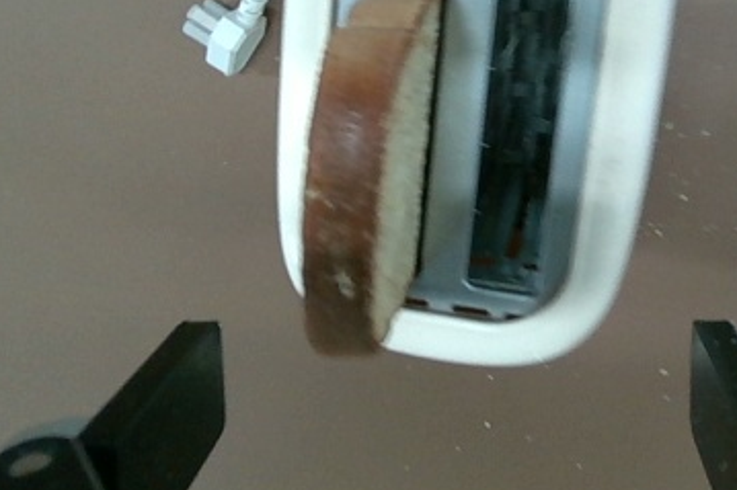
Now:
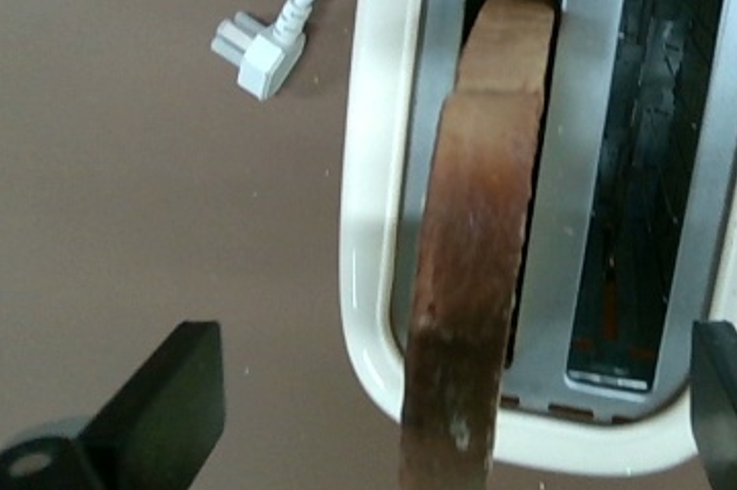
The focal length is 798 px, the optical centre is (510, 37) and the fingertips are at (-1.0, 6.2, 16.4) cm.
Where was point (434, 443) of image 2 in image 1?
[327, 295]
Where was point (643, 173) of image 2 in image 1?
[528, 116]
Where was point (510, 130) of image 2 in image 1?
[380, 52]
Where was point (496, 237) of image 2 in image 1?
[365, 128]
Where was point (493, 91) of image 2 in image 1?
[373, 27]
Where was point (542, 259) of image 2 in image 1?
[442, 181]
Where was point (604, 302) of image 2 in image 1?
[508, 229]
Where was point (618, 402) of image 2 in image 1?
[510, 302]
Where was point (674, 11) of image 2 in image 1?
out of view
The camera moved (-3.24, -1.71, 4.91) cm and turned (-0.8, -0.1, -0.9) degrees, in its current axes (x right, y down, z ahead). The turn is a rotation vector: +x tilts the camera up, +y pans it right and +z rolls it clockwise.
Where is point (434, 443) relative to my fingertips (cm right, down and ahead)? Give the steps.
Same point in image 1: (327, 295)
Lens distortion: small
Corrected for the turn = (327, 295) rotated by (0.8, 0.1, 0.9) degrees = (325, 280)
Disparity in y = 280 - 443 = -163 px
Pixels from centre = 280 - 37 = 243 px
Depth = (focal length · move down - pixels from centre · move ahead) / disparity = (798 · (-1.71) - 243 · 4.91) / (-163) = (-1364.58 - 1193.13) / (-163) = -2557.71 / (-163) = 15.7 cm
Right of the camera = (x - centre x) · depth / focal length = (434 - 510) · 15.7 / 798 = -1.5 cm
Down from the camera = (y - centre y) · depth / focal length = (443 - 37) · 15.7 / 798 = 8.0 cm
From the fingertips = (right, down, depth) - fingertips = (-1.5, 8.0, 15.7) - (-1.0, 6.2, 16.4) = (-0.5, 1.8, -0.7) cm
Between the fingers? maybe
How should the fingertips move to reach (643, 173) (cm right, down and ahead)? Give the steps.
Same point in image 1: (528, 116)
Lens distortion: small
Corrected for the turn = (528, 116) rotated by (0.8, 0.1, 0.9) degrees = (528, 105)
Disparity in x = 528 - 643 = -115 px
Pixels from centre = 528 - 510 = 18 px
Depth = (focal length · move right - pixels from centre · move ahead) / disparity = (798 · (-3.24) - 18 · 4.91) / (-115) = (-2585.52 - 88.38) / (-115) = -2673.9 / (-115) = 23.3 cm
Right of the camera = (x - centre x) · depth / focal length = (643 - 510) · 23.3 / 798 = 3.9 cm
Down from the camera = (y - centre y) · depth / focal length = (173 - 37) · 23.3 / 798 = 4.0 cm
From the fingertips = (right, down, depth) - fingertips = (3.9, 4.0, 23.3) - (-1.0, 6.2, 16.4) = (4.9, -2.2, 6.9) cm
Between the fingers? no
